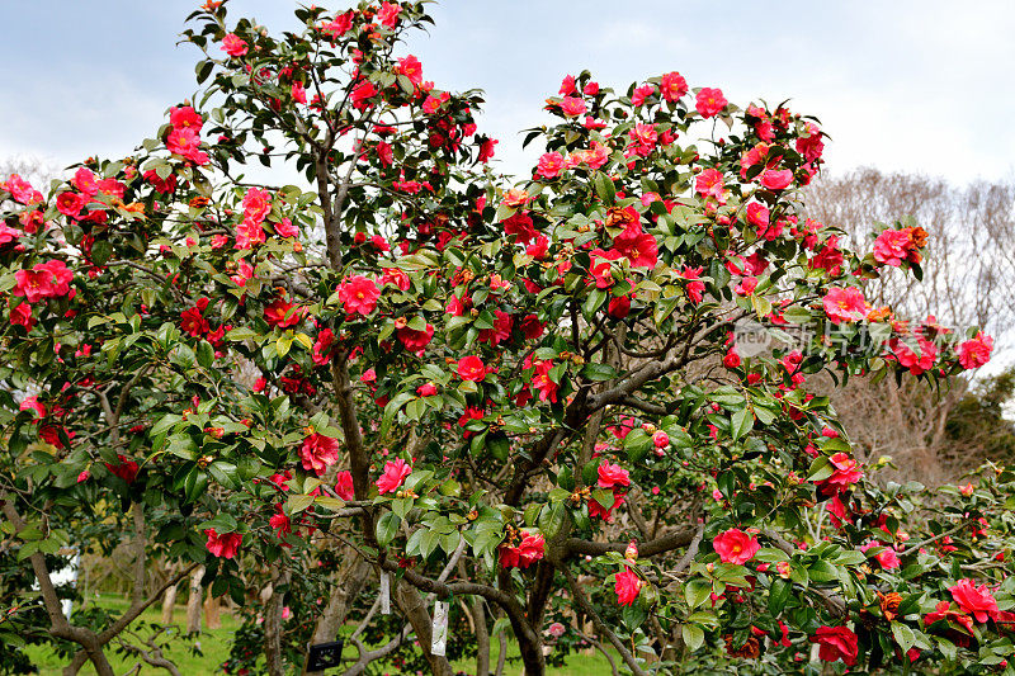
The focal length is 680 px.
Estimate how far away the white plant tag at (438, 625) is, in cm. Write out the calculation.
Edges: (440, 601), (438, 656)
Real size ~ 17.7 cm
Size in the image = sqrt((440 - 438)**2 + (656 - 601)**2) = 55 px
Depth = focal length * real size / size in the image = 680 * 17.7 / 55 = 218.8 cm
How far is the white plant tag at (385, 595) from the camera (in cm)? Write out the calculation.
Edges: (384, 571), (385, 614)
Real size ~ 13.3 cm
Size in the image = sqrt((385 - 384)**2 + (614 - 571)**2) = 43 px
Depth = focal length * real size / size in the image = 680 * 13.3 / 43 = 210.3 cm
